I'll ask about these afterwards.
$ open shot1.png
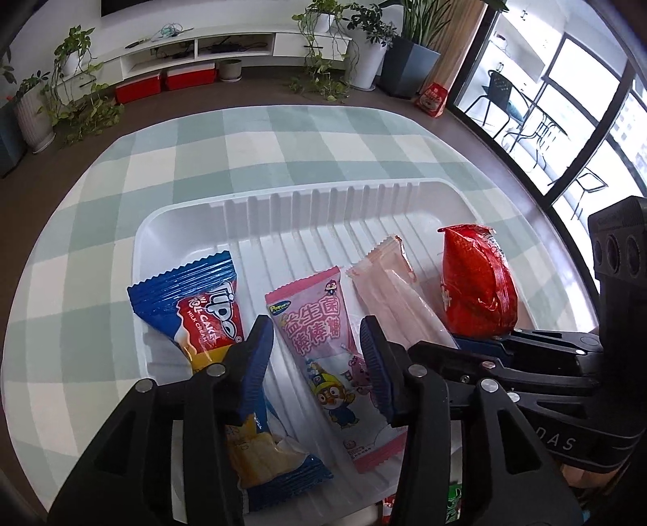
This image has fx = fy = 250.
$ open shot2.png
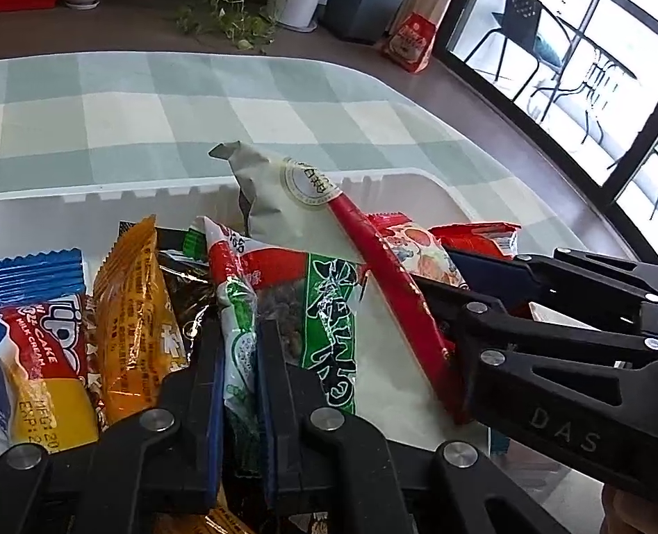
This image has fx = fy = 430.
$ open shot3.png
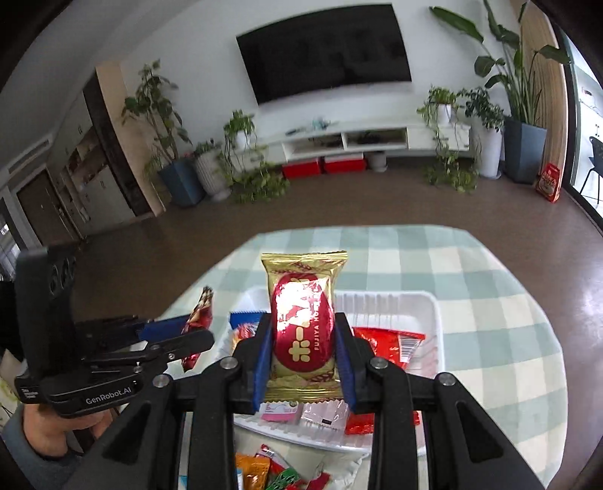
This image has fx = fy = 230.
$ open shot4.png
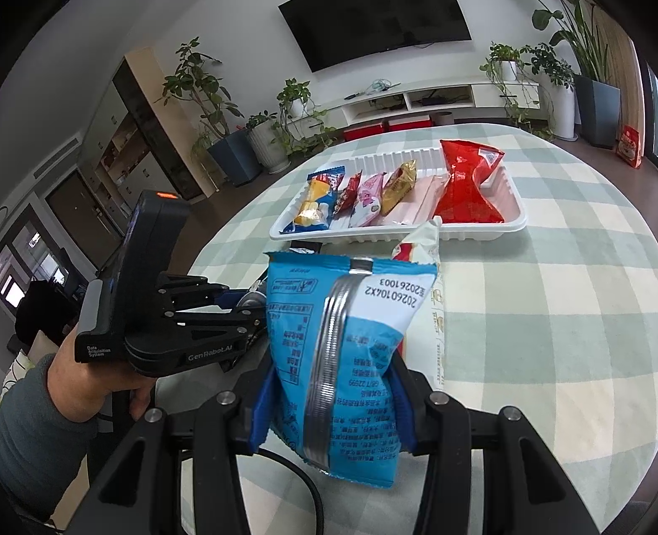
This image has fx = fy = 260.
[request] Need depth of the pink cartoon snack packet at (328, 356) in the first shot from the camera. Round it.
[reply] 13 cm from the camera.
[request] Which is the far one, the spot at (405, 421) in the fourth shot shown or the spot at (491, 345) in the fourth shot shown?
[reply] That would be the spot at (491, 345) in the fourth shot shown.
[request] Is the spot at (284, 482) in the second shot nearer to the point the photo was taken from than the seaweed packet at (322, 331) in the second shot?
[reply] Yes.
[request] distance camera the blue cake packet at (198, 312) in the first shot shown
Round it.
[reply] It's roughly 11 cm from the lens.
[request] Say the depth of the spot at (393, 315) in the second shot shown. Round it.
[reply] Around 15 cm.
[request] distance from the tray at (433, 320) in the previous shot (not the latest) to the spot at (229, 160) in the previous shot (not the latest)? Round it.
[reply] That's roughly 216 cm.
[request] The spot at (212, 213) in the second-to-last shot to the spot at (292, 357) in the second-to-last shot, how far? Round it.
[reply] Estimated: 216 cm.
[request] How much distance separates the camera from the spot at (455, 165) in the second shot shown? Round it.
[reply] The camera is 40 cm from the spot at (455, 165) in the second shot shown.
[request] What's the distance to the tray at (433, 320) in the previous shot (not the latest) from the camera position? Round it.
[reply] Looks like 24 cm.
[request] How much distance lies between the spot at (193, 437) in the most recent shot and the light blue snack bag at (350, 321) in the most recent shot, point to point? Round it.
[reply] I get 6 cm.
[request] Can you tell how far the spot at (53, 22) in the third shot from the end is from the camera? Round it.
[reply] Somewhere near 119 cm.
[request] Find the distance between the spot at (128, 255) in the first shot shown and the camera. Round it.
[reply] Close to 15 cm.
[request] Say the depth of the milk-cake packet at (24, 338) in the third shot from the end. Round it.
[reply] That's 10 cm.
